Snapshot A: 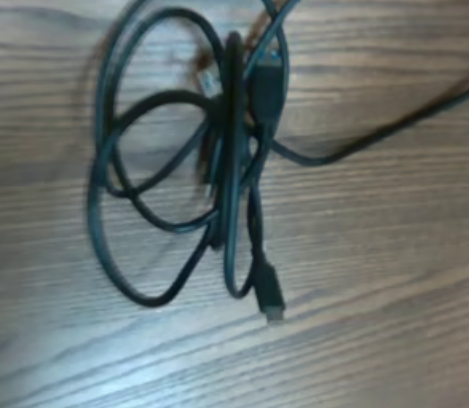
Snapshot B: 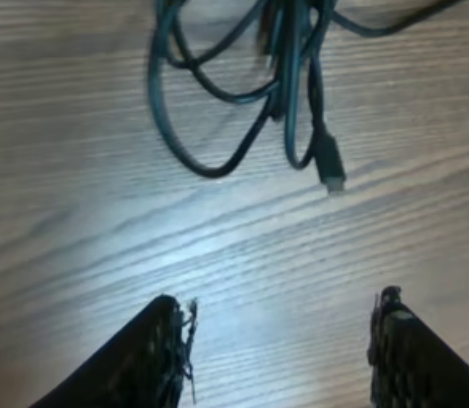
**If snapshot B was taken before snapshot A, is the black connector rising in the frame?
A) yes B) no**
B)

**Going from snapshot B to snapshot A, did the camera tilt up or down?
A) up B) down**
A)

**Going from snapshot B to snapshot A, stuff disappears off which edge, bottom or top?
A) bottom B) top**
A)

